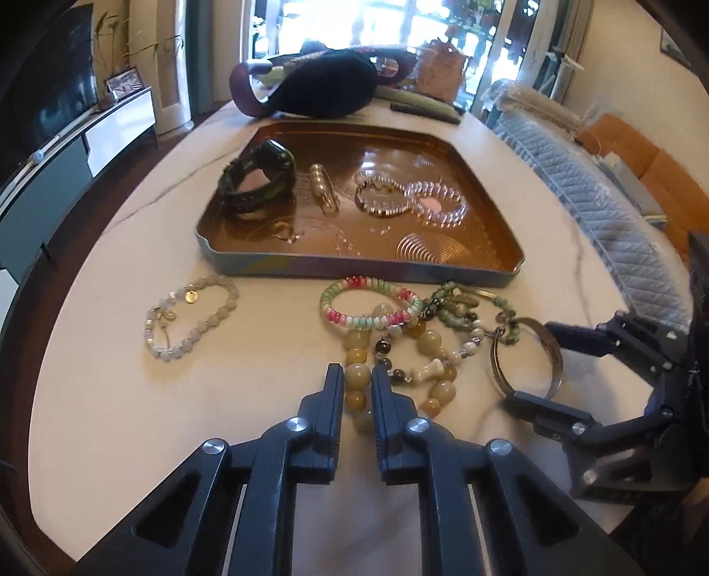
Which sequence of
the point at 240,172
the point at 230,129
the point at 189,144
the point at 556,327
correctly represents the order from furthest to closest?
the point at 230,129, the point at 189,144, the point at 240,172, the point at 556,327

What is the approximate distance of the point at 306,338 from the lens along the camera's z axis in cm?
14.5

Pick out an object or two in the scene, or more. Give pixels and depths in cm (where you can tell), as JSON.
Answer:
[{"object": "quilted chair", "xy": [612, 231]}, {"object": "pale bead bracelet", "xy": [191, 317]}, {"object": "black pouch", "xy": [324, 87], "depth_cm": 28.4}, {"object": "copper tray", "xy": [501, 248], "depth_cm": 21.3}, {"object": "big yellow-bead bracelet", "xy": [357, 381]}, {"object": "metal bangle", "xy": [527, 355]}]

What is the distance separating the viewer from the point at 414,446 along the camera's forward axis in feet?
0.238

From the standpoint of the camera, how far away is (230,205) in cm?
18.1

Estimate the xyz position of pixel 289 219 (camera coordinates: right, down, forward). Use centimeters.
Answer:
(-5.0, -6.2, 19.8)

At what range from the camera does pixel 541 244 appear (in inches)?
9.47

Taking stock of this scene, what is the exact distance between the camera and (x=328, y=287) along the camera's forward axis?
163 mm

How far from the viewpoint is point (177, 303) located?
0.472ft

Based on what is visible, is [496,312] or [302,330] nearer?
[302,330]

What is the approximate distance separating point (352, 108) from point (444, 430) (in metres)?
0.424

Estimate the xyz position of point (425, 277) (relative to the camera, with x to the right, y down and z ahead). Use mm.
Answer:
(46, -15, 174)

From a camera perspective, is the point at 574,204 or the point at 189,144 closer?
the point at 189,144

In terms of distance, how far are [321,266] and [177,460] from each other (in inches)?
5.38

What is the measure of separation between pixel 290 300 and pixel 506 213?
252 millimetres

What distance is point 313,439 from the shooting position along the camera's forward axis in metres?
0.076

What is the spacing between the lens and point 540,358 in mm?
157

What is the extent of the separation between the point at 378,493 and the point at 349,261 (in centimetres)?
12.7
